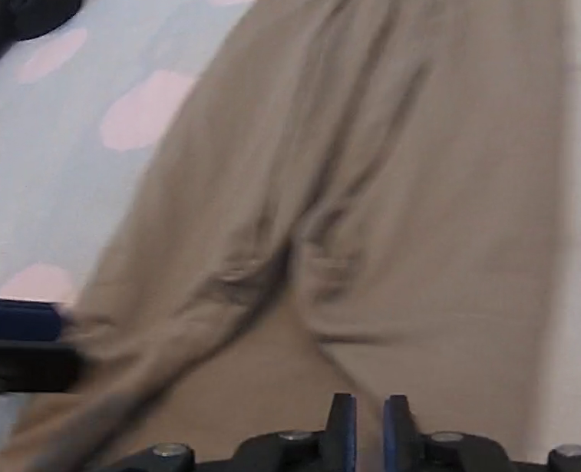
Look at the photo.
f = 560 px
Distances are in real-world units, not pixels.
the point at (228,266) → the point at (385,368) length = 8.7 centimeters
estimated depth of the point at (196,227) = 27.5 centimeters
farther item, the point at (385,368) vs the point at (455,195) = the point at (455,195)
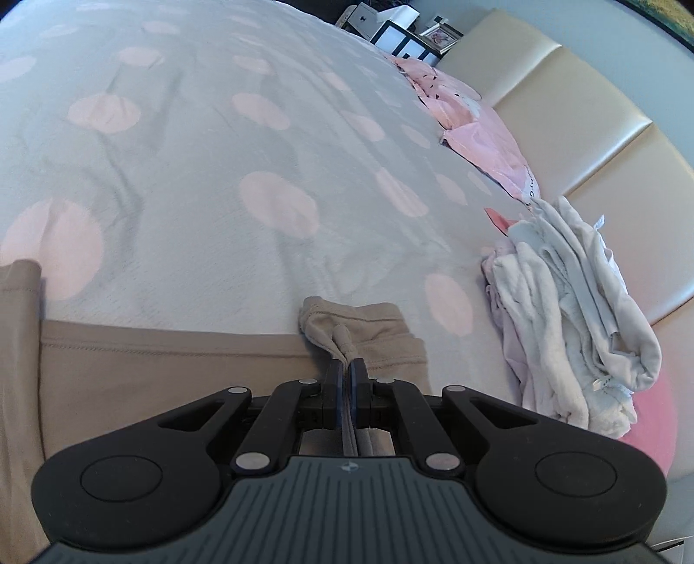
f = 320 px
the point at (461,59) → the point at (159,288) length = 151.5 centimeters
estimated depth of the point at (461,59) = 110.5 centimeters
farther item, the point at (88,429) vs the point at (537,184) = the point at (537,184)
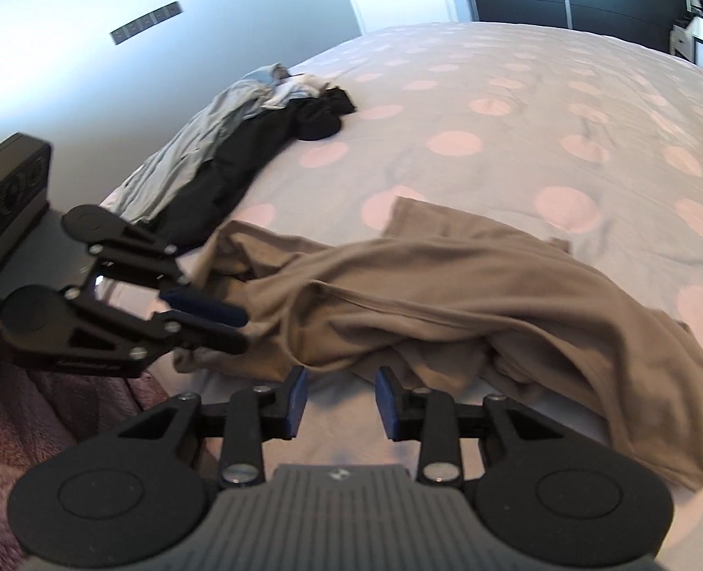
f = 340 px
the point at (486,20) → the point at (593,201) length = 243.9 centimeters
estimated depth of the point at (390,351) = 21.6 centimeters
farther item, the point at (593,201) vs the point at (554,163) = the point at (554,163)
